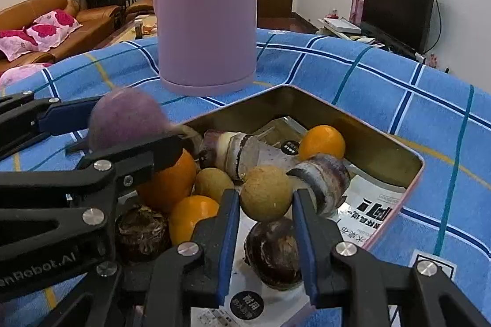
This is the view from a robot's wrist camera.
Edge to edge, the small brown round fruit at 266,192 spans 0.02 m.
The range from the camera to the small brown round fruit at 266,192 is 0.11 m.
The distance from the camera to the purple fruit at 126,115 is 0.12 m.
